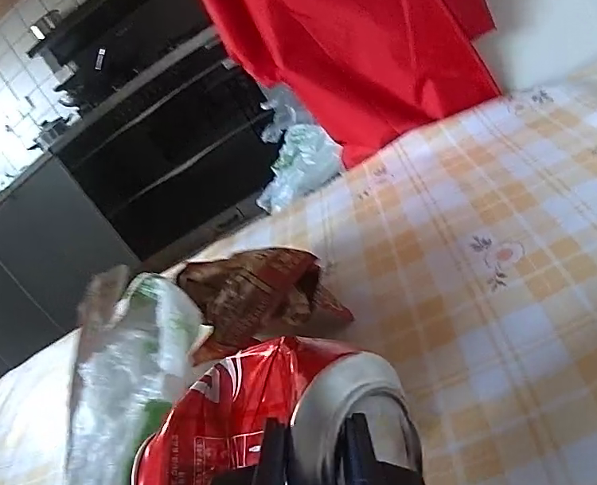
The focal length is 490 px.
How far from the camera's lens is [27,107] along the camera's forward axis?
240.6cm

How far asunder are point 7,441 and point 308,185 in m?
0.914

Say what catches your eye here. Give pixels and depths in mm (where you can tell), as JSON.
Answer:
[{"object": "crushed red soda can", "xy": [233, 440]}, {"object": "brown snack wrapper", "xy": [267, 292], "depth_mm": 316}, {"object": "white-green bag", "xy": [122, 392], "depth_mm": 233}]

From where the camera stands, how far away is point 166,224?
2.191 m

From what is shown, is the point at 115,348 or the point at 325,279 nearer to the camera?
the point at 115,348

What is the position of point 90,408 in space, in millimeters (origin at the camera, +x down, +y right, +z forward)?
(85, -112, 234)

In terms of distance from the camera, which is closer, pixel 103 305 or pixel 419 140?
pixel 103 305

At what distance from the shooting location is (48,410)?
54.2 centimetres

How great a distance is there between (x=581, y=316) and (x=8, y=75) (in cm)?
291.4

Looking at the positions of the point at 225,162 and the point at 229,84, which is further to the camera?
the point at 225,162

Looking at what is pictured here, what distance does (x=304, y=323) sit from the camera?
34.2 cm

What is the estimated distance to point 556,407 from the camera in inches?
8.48

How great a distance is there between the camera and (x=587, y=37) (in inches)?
20.25

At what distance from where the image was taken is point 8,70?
229.5 cm

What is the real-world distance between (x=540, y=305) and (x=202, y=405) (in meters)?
0.221

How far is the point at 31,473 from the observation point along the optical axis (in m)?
0.439

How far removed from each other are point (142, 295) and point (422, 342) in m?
0.178

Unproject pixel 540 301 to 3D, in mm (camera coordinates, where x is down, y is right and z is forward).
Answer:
(33, 151, 280)
